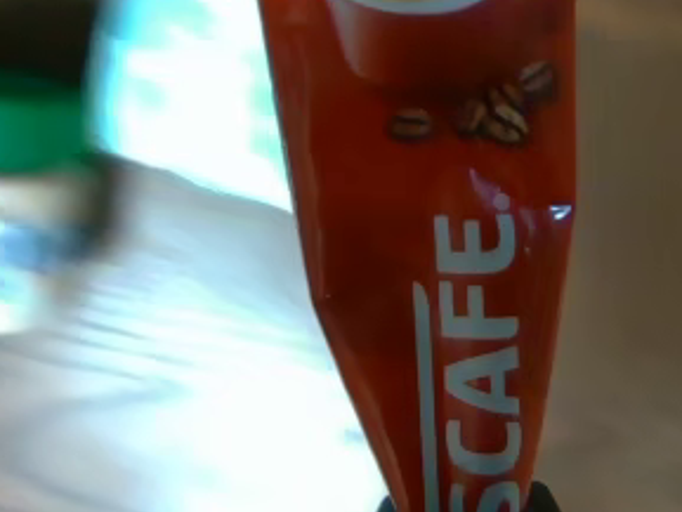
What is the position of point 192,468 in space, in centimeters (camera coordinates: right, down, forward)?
(-6.8, 10.0, 36.9)

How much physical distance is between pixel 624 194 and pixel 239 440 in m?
0.206

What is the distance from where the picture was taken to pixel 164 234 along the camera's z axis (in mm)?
332

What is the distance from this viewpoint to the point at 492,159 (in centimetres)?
6.5

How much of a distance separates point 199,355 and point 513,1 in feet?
0.995

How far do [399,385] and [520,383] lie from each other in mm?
11

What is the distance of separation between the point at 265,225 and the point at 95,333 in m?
0.090

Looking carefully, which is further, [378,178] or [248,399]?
[248,399]

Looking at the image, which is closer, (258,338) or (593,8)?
(593,8)

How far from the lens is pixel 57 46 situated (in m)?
0.309

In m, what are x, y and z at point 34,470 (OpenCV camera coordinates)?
(-0.139, 0.100, 0.373)

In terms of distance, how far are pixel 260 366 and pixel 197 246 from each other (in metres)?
0.061

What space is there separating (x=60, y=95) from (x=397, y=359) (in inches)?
9.70

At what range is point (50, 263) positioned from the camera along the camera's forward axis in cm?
28.6

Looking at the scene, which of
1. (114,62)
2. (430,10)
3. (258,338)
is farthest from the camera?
(258,338)

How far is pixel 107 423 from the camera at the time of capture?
1.192 feet

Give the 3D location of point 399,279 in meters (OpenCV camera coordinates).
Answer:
(0.005, 0.002, 0.068)

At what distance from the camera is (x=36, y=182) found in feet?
0.894

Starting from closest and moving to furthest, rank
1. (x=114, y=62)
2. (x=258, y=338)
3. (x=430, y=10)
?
(x=430, y=10) < (x=114, y=62) < (x=258, y=338)

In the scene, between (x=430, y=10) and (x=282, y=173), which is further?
(x=282, y=173)

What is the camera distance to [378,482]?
0.367 meters

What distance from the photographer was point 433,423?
69 mm

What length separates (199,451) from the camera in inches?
14.41
